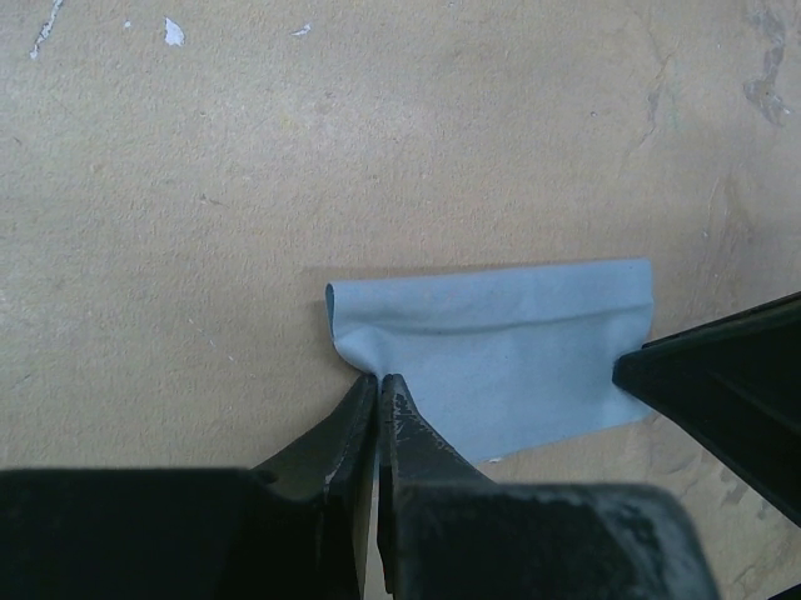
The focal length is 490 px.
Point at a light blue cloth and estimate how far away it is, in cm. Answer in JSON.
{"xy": [505, 353], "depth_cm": 17.3}
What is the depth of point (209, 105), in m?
0.136
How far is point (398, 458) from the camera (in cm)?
8.3
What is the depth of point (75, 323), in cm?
12.2
